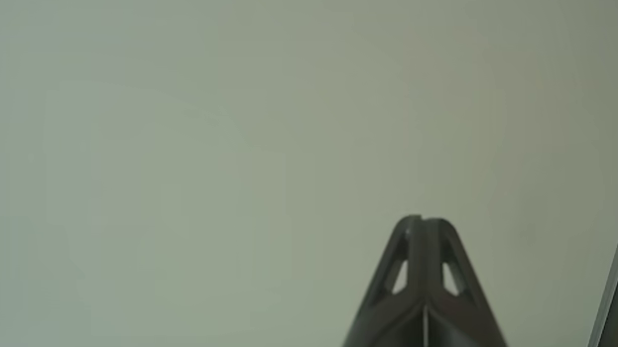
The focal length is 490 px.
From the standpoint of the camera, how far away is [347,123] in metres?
0.660

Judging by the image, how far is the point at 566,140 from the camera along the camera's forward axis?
0.636m

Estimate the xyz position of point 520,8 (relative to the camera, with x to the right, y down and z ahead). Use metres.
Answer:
(0.259, -0.205, 0.567)

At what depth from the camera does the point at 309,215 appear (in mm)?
730

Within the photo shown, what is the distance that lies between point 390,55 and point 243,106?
20.1cm

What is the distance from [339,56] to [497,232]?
1.187 ft

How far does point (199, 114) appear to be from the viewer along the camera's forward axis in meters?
0.671

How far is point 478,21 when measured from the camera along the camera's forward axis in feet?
1.906

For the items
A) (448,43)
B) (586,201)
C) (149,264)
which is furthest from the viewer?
(149,264)

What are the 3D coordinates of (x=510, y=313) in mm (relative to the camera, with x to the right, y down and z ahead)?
(348, 246, 790)

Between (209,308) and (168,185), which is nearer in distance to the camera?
(168,185)

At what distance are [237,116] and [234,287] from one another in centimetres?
28.7

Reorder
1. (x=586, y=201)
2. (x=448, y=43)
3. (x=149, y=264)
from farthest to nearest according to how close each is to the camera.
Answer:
(x=149, y=264) → (x=586, y=201) → (x=448, y=43)

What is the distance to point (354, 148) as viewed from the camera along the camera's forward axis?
2.216 feet

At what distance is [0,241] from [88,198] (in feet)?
0.517

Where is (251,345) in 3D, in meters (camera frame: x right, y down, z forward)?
(-0.095, 0.296, 0.856)

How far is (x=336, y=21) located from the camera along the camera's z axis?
1.979ft

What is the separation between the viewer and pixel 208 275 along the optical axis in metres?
0.790

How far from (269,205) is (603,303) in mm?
600

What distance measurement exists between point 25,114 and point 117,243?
210 mm

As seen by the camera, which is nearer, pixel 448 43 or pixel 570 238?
pixel 448 43

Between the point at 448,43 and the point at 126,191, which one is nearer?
the point at 448,43

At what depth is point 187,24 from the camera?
620 mm
